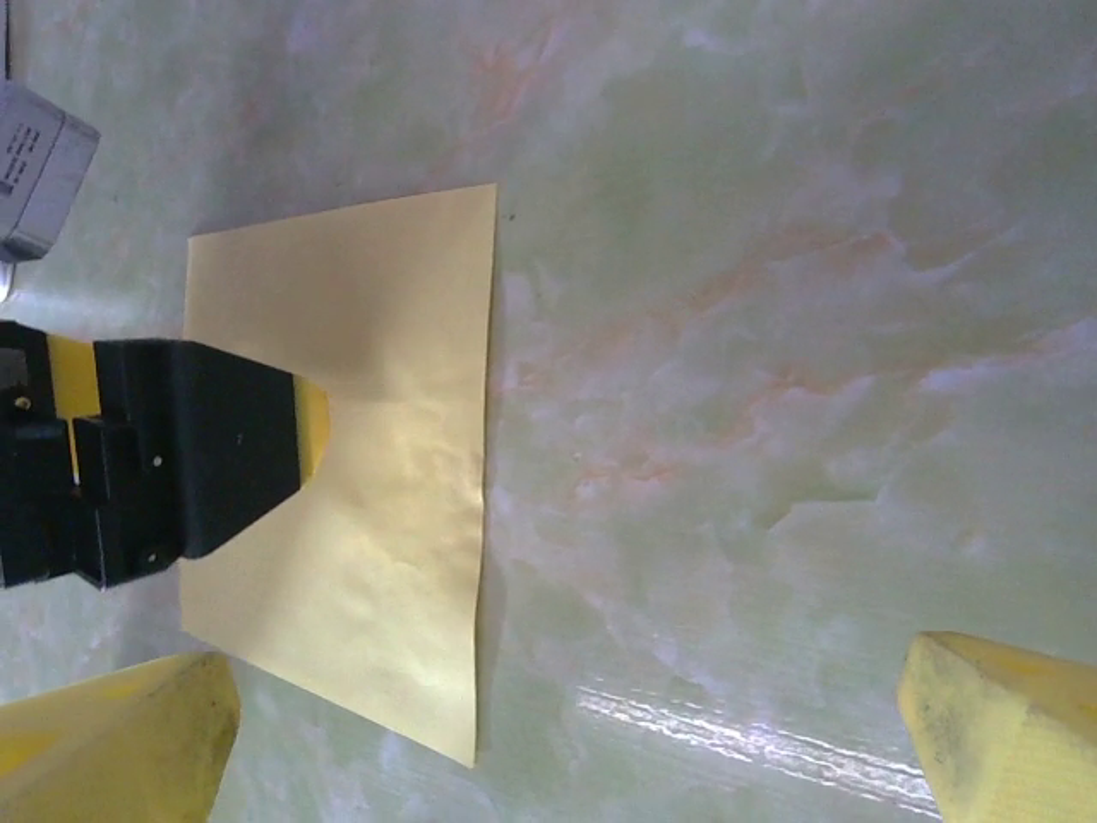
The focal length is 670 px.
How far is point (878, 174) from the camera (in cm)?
15.4
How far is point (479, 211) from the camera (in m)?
0.222
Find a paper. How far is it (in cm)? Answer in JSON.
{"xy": [345, 592], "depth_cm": 26.4}
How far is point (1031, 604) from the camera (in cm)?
13.8
